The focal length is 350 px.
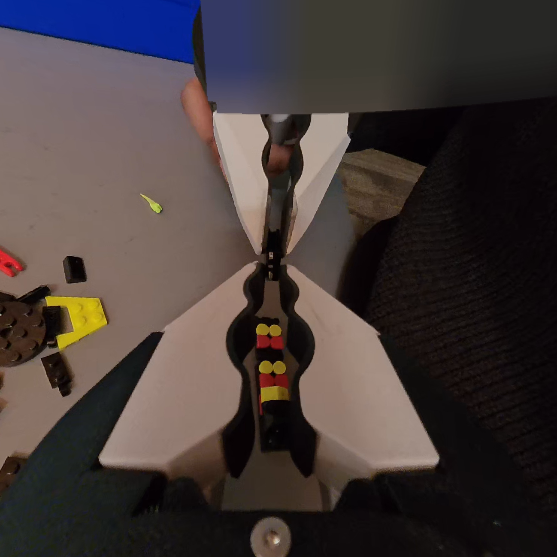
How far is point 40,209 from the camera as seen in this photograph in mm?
214

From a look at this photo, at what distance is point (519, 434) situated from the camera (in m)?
0.144

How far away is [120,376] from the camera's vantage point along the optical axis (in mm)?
80

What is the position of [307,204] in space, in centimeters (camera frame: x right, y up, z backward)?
(1.2, 3.1, -15.4)

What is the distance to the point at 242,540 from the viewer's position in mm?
47

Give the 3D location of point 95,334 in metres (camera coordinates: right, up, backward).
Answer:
(-0.097, -0.031, -0.181)

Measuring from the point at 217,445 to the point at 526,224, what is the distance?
6.64 inches

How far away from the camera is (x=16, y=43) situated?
29.4 cm

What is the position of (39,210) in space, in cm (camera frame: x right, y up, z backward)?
(-14.5, 3.9, -21.3)

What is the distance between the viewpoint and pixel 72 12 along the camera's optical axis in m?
0.307

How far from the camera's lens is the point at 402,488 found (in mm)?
58

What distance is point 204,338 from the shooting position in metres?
0.093

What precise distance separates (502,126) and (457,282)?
0.086 metres

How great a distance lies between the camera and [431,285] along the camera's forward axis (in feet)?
0.596

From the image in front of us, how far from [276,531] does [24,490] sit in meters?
0.044
